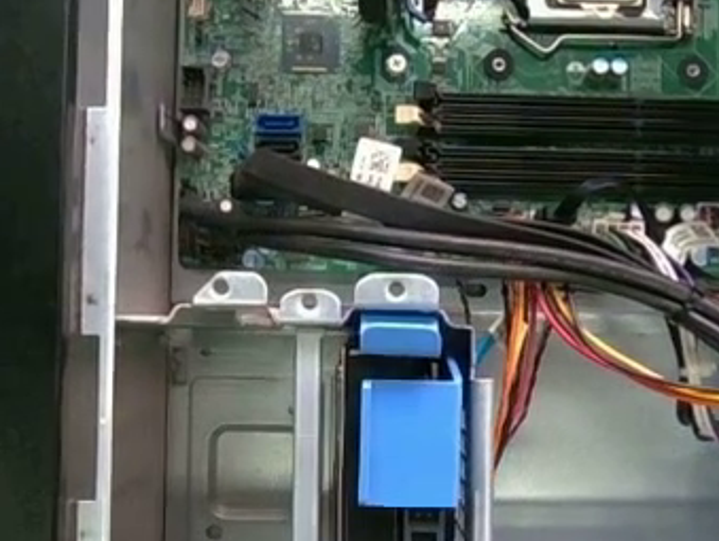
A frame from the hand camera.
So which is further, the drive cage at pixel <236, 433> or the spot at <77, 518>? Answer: I'd go with the drive cage at pixel <236, 433>.
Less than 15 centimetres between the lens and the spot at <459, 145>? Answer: No.
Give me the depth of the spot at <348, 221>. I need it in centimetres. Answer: I'd estimate 25.1 centimetres.
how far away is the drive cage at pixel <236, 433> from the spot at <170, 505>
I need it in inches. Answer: ~1.4 inches
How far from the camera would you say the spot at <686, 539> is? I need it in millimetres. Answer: The spot at <686, 539> sits about 322 millimetres away.
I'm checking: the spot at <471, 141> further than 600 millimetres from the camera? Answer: No.
